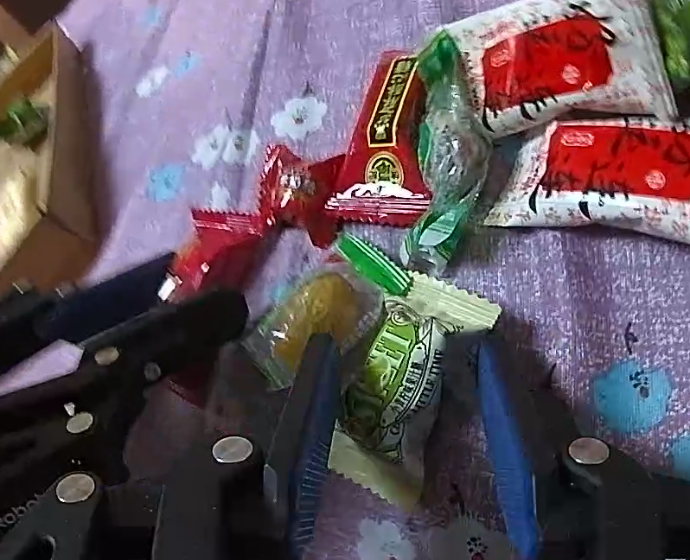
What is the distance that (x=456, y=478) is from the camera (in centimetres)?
12.0

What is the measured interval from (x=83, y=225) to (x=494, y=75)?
212mm

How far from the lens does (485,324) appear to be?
0.404ft

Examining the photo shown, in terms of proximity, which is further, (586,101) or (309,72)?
(309,72)

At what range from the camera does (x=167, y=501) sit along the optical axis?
0.073 meters

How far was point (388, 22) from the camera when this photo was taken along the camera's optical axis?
199 mm

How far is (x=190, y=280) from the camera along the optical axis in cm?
17.7

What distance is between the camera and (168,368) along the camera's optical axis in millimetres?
146

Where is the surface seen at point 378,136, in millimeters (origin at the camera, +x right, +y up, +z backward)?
(10, 44, -158)

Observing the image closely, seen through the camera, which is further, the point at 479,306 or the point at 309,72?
the point at 309,72

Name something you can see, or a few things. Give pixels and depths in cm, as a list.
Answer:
- green-and-white packet (391,391): 11.8 cm

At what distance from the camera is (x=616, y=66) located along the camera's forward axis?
10.7 centimetres

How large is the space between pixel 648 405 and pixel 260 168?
158 mm

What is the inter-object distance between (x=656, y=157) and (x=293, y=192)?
110 millimetres

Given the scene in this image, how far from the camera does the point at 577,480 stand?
2.88 inches

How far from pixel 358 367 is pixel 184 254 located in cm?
9.0

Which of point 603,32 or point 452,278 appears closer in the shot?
point 603,32

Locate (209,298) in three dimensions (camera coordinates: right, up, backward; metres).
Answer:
(-0.041, -0.006, -0.159)
